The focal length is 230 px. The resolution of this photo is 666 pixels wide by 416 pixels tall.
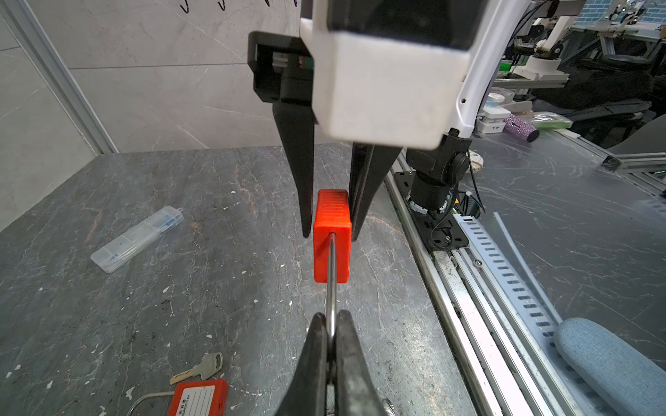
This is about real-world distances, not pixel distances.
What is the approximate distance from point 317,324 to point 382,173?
3.17 inches

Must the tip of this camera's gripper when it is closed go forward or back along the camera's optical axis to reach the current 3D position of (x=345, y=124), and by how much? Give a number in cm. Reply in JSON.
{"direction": "back", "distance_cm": 4.0}

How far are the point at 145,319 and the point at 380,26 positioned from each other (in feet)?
1.30

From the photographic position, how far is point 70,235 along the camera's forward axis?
40.0 centimetres

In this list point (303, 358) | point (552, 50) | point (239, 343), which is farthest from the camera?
point (552, 50)

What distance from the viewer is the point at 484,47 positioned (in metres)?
0.28

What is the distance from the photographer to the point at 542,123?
2.231 ft

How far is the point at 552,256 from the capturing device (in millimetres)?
360

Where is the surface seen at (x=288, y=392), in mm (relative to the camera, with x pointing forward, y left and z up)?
(60, 11, -48)

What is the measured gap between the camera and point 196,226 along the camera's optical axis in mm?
417

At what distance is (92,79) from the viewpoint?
554mm

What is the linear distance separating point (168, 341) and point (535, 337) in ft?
1.43

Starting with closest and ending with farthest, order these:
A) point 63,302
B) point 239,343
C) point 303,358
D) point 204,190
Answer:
point 303,358 → point 239,343 → point 63,302 → point 204,190

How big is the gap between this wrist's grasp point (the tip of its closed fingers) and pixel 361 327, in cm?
22.2

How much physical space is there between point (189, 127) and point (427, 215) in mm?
642

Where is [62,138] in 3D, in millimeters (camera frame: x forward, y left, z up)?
(538, 625, 125)

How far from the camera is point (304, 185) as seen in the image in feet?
0.43

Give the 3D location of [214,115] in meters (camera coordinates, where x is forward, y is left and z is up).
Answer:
(0.634, 0.321, 0.207)

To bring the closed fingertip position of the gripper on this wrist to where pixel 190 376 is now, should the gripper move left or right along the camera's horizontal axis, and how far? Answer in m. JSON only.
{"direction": "left", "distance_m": 0.152}

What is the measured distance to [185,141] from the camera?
0.66 m

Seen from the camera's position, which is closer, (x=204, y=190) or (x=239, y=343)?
(x=239, y=343)

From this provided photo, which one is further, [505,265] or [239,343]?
[505,265]

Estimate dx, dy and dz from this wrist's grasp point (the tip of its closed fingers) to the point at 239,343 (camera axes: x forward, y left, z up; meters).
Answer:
(0.182, 0.110, -0.111)

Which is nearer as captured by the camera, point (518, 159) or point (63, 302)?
point (63, 302)

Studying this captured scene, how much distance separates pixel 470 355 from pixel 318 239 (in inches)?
10.37

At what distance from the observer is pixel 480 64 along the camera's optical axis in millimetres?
287

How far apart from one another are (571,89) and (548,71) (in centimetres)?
22.3
